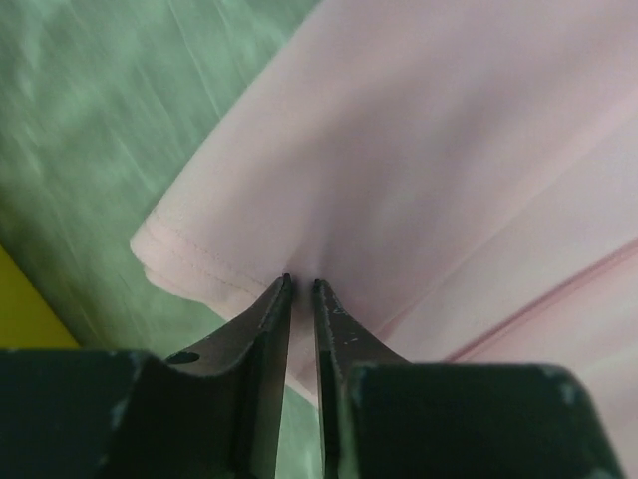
Would you say the spot at pixel x=435, y=93 sits under 0.084 m away from the camera?
Options: No | Yes
No
How much distance separates the camera from the spot at pixel x=587, y=82?
Options: 0.22 m | 0.12 m | 0.07 m
0.12 m
What distance is the spot at pixel x=234, y=34 from the camera at?
Options: 0.12 m | 0.19 m
0.12 m
